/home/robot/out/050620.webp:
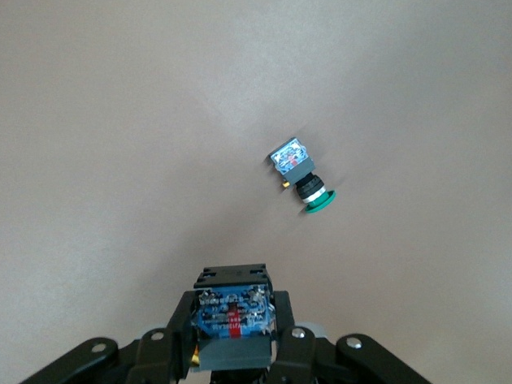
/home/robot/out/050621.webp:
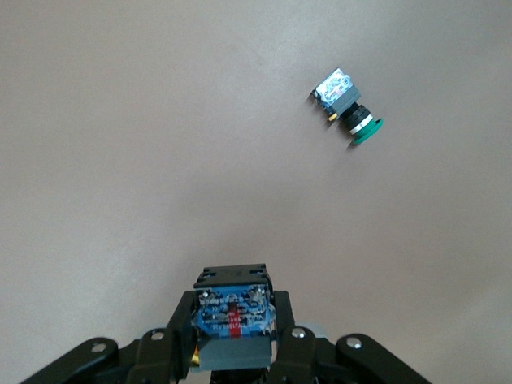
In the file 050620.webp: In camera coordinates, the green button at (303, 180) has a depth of 330 millimeters.
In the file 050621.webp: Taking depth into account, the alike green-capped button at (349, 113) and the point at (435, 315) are 282 millimeters apart.
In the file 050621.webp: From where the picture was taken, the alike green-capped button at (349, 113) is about 335 millimeters away.
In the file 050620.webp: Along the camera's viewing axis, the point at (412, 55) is 333 millimeters out.
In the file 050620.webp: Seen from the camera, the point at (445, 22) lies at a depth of 328 millimeters.
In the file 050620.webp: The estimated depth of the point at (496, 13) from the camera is 329 millimeters.
